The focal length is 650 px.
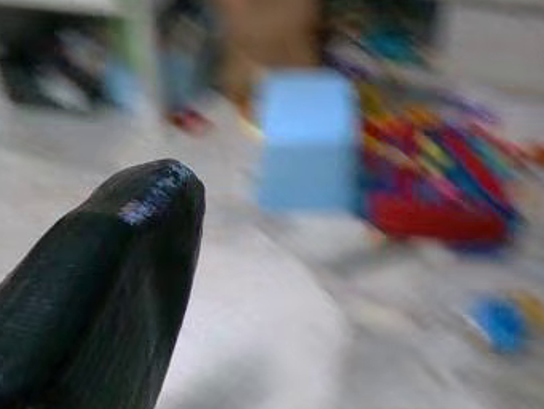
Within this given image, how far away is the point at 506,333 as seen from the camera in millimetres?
1023

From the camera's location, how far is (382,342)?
1.062 meters

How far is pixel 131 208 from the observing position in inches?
3.20

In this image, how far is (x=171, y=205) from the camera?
0.286 ft

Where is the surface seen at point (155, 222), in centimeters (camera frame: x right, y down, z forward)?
(-1.4, 0.2, 8.2)

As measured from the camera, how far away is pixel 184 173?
0.098 metres

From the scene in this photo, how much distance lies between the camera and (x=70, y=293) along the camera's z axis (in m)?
0.066

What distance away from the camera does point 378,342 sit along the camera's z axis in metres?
1.062

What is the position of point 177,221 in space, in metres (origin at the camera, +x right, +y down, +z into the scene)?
(-0.012, 0.002, 0.089)

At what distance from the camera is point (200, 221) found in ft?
0.338

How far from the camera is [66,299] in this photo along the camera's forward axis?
0.066 meters
